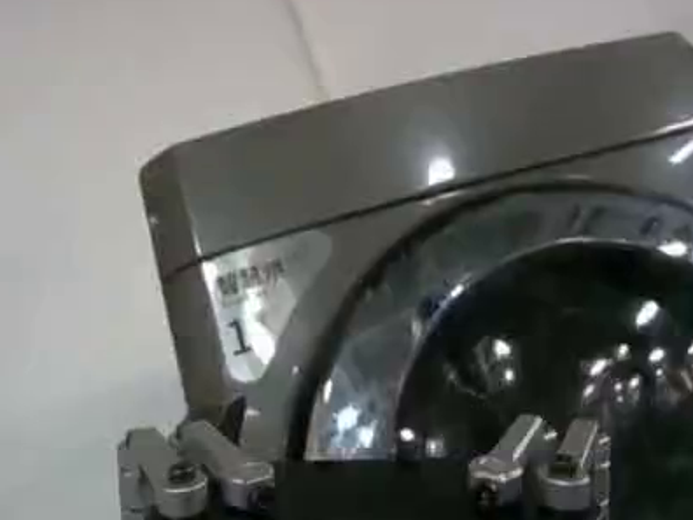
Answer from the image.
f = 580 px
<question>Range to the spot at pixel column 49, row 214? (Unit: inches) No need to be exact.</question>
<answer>51</answer>
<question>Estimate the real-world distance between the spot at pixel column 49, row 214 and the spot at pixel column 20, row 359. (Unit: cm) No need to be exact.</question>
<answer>34</answer>
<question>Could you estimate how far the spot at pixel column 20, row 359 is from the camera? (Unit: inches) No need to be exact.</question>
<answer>47</answer>
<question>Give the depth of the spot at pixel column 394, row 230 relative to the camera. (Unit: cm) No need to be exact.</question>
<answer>57</answer>
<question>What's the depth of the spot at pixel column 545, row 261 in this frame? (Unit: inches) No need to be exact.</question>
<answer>21</answer>
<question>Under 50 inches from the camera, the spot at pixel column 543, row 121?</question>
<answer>Yes.</answer>
